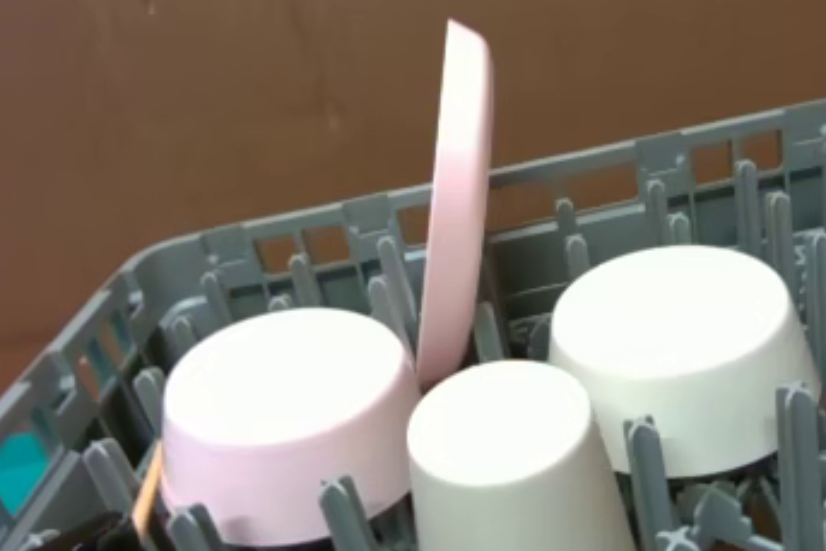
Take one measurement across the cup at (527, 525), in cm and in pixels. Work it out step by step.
True size ≈ 6.4 cm
Endpoints: (419, 543), (625, 509)
Size in the image = √((625 - 419)² + (543 - 509)²) = 209 px
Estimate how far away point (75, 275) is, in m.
0.645
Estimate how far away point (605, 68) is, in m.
0.567
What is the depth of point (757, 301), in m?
0.305
